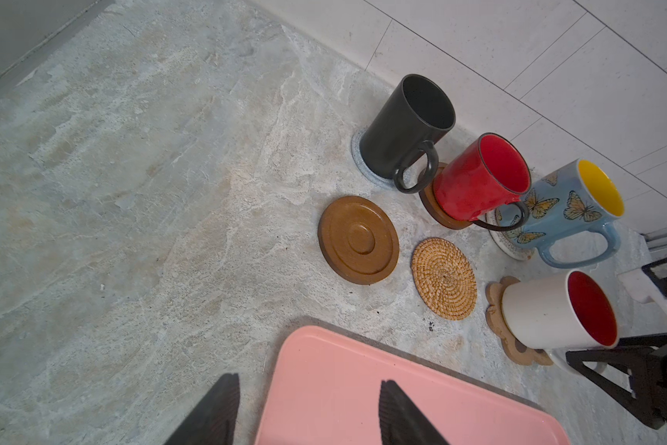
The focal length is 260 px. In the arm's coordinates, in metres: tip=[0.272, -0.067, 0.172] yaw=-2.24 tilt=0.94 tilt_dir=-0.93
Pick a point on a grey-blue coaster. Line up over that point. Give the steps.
Grey-blue coaster: at (386, 183)
Where the gripper would land: (243, 375)
Offset right in the picture ≈ 0.184 m
Offset up in the picture ≈ 0.235 m
Picture right, in the arm's axes = (cos(yaw), sin(yaw)) = (cos(-2.24), sin(-2.24)) = (-0.620, -0.784)
Picture up, in the arm's axes = (-sin(yaw), cos(yaw)) = (0.784, -0.620)
Move = offset right × picture right + offset up × picture up = 0.184 × (-0.620, -0.784) + 0.235 × (0.784, -0.620) = (0.070, -0.290) m
Goal = tip + move = (0.272, -0.067) + (0.070, -0.290) = (0.342, -0.357) m
Distance to move = √(0.070² + (-0.290)²) = 0.298 m
Already lined up (within 0.02 m)? 0.298 ≥ 0.02, so no
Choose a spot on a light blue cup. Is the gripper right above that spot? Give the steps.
Light blue cup: at (573, 201)
Where the gripper would land: (243, 375)
Offset right in the picture ≈ 0.390 m
Offset up in the picture ≈ 0.186 m
Picture right, in the arm's axes = (cos(yaw), sin(yaw)) = (cos(-2.24), sin(-2.24)) = (-0.620, -0.784)
Picture up, in the arm's axes = (-sin(yaw), cos(yaw)) = (0.784, -0.620)
Move = offset right × picture right + offset up × picture up = 0.390 × (-0.620, -0.784) + 0.186 × (0.784, -0.620) = (-0.096, -0.421) m
Goal = tip + move = (0.272, -0.067) + (-0.096, -0.421) = (0.176, -0.488) m
Distance to move = √((-0.096)² + (-0.421)²) = 0.432 m
Lined up (within 0.02 m)? 0.432 ≥ 0.02, so no
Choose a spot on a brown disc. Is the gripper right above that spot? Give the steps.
Brown disc: at (357, 236)
Where the gripper would land: (243, 375)
Offset right in the picture ≈ 0.127 m
Offset up in the picture ≈ 0.145 m
Picture right, in the arm's axes = (cos(yaw), sin(yaw)) = (cos(-2.24), sin(-2.24)) = (-0.620, -0.784)
Picture up, in the arm's axes = (-sin(yaw), cos(yaw)) = (0.784, -0.620)
Move = offset right × picture right + offset up × picture up = 0.127 × (-0.620, -0.784) + 0.145 × (0.784, -0.620) = (0.035, -0.189) m
Goal = tip + move = (0.272, -0.067) + (0.035, -0.189) = (0.307, -0.256) m
Distance to move = √(0.035² + (-0.189)²) = 0.192 m
Lined up (within 0.02 m)? 0.192 ≥ 0.02, so no
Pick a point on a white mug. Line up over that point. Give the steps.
White mug: at (558, 312)
Where the gripper would land: (243, 375)
Offset right in the picture ≈ 0.343 m
Offset up in the picture ≈ 0.057 m
Picture right, in the arm's axes = (cos(yaw), sin(yaw)) = (cos(-2.24), sin(-2.24)) = (-0.620, -0.784)
Picture up, in the arm's axes = (-sin(yaw), cos(yaw)) = (0.784, -0.620)
Move = offset right × picture right + offset up × picture up = 0.343 × (-0.620, -0.784) + 0.057 × (0.784, -0.620) = (-0.168, -0.304) m
Goal = tip + move = (0.272, -0.067) + (-0.168, -0.304) = (0.104, -0.371) m
Distance to move = √((-0.168)² + (-0.304)²) = 0.347 m
Already lined up (within 0.02 m)? 0.347 ≥ 0.02, so no
